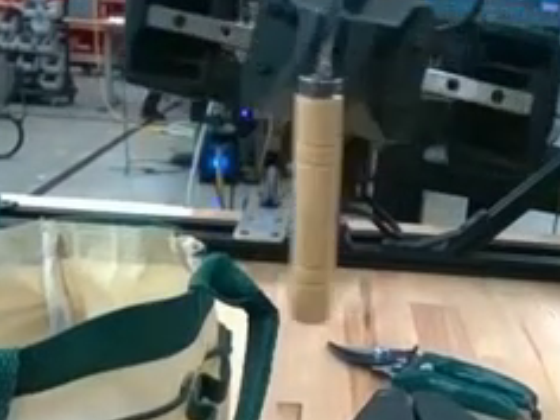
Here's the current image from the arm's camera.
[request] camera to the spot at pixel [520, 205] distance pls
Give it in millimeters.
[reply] 722
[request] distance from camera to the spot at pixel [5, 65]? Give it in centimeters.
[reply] 416.7
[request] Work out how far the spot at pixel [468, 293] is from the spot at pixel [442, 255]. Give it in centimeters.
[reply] 5.4
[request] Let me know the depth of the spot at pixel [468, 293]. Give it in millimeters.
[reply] 662
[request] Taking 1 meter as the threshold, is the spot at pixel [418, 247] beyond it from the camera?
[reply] No.
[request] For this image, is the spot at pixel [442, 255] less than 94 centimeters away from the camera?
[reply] Yes.
